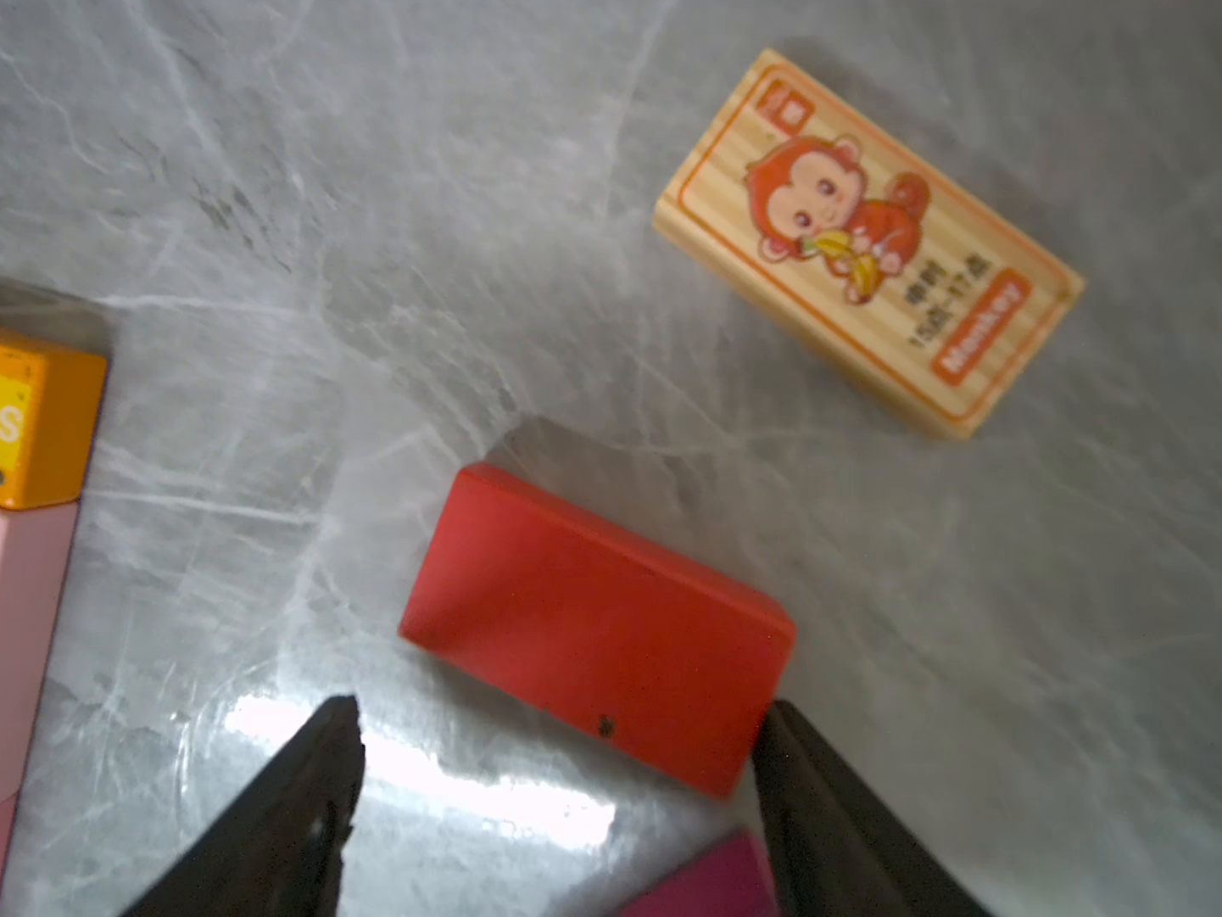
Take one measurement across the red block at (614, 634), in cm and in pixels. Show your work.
Actual span ≈ 5.9 cm
Edges: (429, 546), (767, 708)
Span in pixels = √((767 - 429)² + (708 - 546)²) = 375 px
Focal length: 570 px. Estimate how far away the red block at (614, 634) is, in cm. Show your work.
Distance = focal length · actual span / span in pixels = 570 · 5.9 / 375 = 9.0 cm
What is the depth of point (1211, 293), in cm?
9.7
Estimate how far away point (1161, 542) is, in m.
0.10
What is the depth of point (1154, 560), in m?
0.10
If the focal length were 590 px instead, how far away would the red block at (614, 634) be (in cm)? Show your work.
Distance = focal length · actual span / span in pixels = 590 · 5.9 / 375 = 9.3 cm
